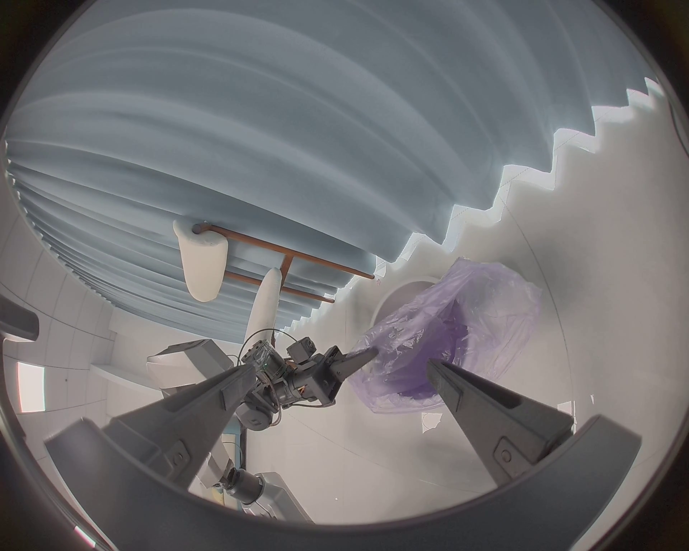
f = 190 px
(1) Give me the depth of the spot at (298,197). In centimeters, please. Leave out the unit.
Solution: 47.2
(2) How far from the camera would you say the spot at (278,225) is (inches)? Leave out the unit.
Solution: 22.9
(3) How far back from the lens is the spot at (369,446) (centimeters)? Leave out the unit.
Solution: 51.4
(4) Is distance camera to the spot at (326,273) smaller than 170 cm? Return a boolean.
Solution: True
